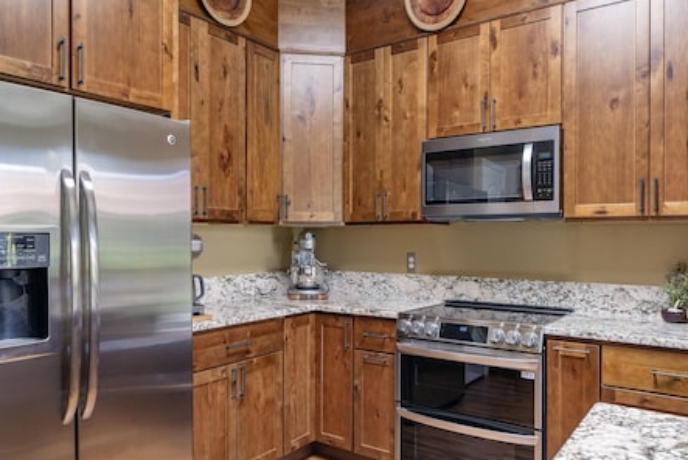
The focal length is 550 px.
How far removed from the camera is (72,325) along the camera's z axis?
1806mm

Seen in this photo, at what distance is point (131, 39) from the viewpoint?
7.41 ft

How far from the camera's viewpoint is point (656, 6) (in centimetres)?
237

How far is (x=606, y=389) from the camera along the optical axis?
2.26 metres

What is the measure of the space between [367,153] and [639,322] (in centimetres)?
168

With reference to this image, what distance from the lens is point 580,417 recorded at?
2.32 meters

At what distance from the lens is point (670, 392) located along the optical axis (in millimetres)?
2135

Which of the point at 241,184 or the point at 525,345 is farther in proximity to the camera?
the point at 241,184

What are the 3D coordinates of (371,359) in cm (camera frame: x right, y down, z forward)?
(15, 68, 290)

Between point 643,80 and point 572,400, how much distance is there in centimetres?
143

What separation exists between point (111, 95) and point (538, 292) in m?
2.31

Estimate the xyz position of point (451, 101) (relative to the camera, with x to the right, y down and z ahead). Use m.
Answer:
(0.58, -0.69, 2.95)

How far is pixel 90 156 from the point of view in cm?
188

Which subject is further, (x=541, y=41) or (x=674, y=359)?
(x=541, y=41)

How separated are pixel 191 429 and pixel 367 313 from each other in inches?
41.0

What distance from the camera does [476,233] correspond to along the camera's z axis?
127 inches

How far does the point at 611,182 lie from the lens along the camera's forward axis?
8.18 feet

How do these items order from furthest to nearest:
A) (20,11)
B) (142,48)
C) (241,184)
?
1. (241,184)
2. (142,48)
3. (20,11)

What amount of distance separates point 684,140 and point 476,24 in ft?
3.82

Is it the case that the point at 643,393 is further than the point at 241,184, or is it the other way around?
the point at 241,184

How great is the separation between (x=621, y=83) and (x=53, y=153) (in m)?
2.32

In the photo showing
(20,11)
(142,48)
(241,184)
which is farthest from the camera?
(241,184)

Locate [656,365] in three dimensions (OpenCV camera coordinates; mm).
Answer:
(1240, 539, 2168)
